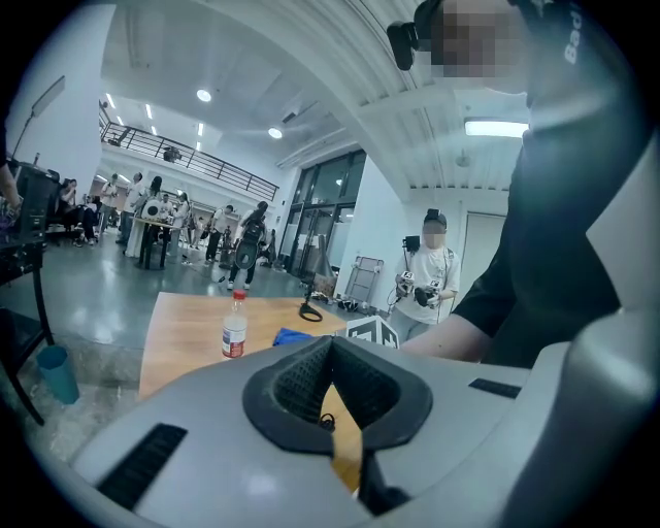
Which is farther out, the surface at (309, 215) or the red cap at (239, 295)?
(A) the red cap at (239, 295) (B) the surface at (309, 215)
(B) the surface at (309, 215)
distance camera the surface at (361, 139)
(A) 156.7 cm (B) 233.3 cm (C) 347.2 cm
(A) 156.7 cm
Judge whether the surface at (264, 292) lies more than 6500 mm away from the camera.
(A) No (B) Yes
(A) No
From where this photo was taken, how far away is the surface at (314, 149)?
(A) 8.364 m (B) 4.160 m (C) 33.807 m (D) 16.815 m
(B) 4.160 m
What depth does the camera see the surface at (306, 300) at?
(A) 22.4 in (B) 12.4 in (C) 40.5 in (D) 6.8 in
(C) 40.5 in
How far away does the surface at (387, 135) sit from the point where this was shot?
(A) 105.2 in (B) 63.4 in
(B) 63.4 in
